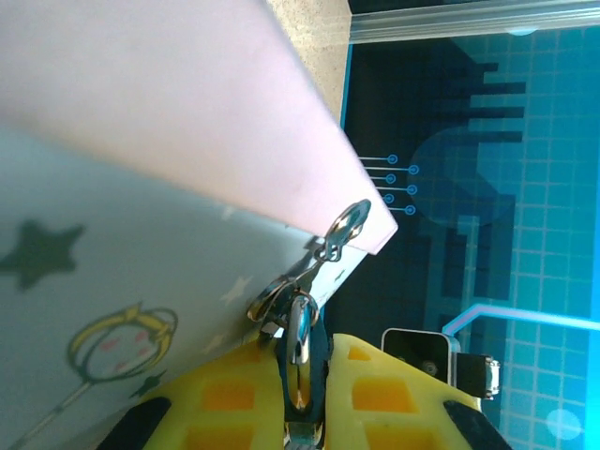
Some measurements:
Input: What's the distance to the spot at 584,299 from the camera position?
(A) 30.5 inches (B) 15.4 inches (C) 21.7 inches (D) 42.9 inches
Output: C
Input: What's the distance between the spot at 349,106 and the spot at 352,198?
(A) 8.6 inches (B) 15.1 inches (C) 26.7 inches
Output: C
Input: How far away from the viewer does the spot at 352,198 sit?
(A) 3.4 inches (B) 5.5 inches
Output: A
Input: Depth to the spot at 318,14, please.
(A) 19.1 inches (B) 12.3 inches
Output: A
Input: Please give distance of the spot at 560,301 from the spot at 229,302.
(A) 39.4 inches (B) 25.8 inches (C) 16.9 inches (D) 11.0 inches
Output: B
